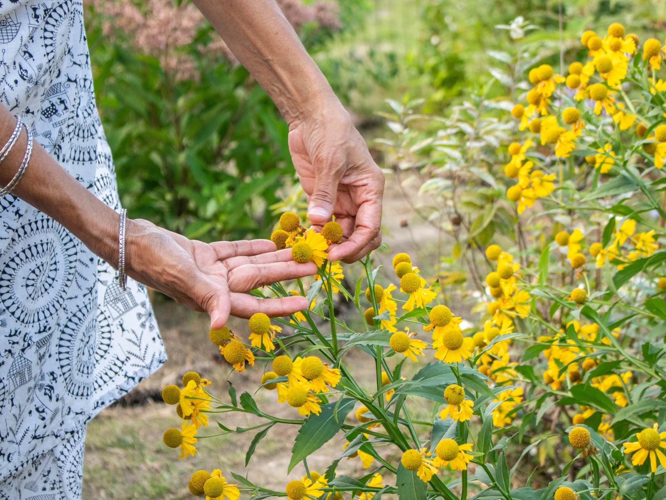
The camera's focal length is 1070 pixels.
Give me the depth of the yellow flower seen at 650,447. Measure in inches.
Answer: The depth is 33.1in.
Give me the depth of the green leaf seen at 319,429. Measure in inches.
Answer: The depth is 32.8in.
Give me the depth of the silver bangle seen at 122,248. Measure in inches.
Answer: The depth is 33.3in.
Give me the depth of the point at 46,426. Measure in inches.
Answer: The depth is 37.5in.
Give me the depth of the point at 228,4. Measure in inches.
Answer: The depth is 38.6in.
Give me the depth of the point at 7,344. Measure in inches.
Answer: The depth is 35.2in.
